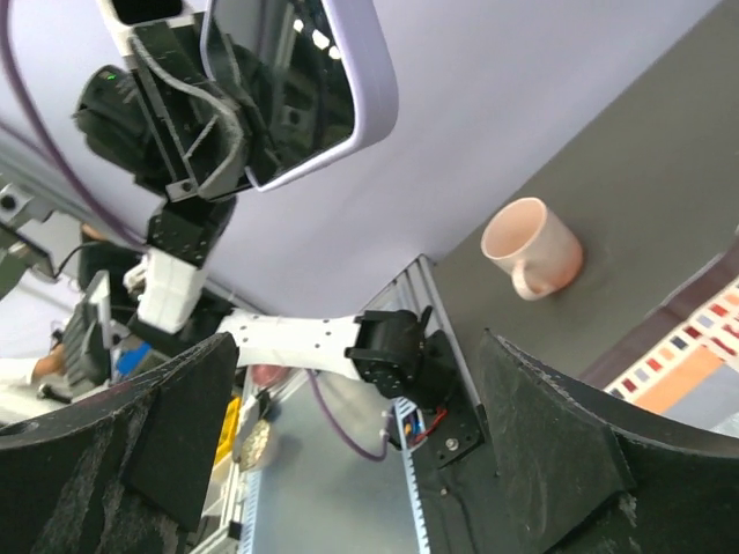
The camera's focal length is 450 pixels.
deeper object, the phone at pixel (309, 80) vs the pink mug at pixel (531, 246)	pink mug
dist the phone at pixel (309, 80) to the pink mug at pixel (531, 246) (cm)	42
closer one (the spot at pixel (308, 538), the spot at pixel (134, 204))	spot at pixel (308, 538)
